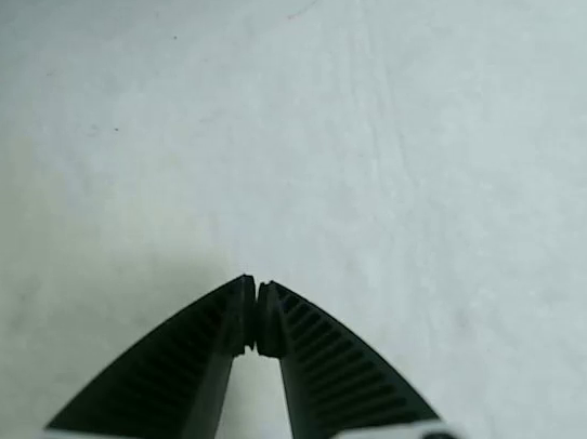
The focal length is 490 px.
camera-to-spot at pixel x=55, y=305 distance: 158 millimetres
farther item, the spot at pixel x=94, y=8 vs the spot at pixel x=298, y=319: The spot at pixel x=94, y=8
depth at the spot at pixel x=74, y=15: 183 millimetres
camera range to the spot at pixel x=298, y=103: 174 millimetres
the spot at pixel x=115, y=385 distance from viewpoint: 89 millimetres
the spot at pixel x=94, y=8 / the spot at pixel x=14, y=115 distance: 50 millimetres
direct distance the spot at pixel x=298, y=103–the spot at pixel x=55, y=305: 107 millimetres
